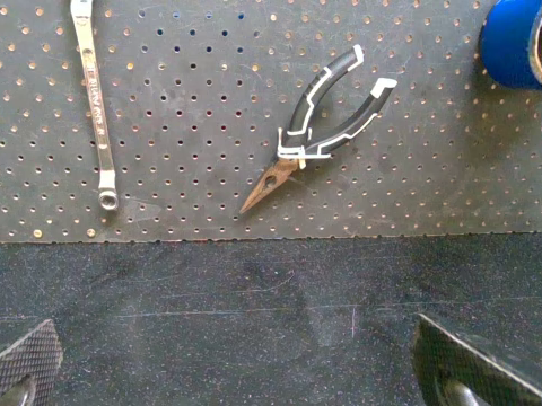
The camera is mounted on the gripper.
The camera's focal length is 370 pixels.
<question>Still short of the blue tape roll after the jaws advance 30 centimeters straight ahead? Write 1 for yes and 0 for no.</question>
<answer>0</answer>
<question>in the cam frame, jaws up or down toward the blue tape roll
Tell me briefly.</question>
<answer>Up.</answer>
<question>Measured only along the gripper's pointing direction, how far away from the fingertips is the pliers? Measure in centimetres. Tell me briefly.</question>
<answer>About 22.7 centimeters.</answer>
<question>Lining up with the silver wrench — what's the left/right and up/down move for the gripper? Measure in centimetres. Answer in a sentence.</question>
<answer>Translate 11.9 centimeters to the left and 6.7 centimeters up.</answer>
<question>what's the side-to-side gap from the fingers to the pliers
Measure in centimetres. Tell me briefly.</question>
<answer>Should be 4.5 centimeters to the right.</answer>
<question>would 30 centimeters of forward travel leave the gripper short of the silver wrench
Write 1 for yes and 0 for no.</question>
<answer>0</answer>
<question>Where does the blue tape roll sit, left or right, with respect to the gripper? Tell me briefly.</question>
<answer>right</answer>
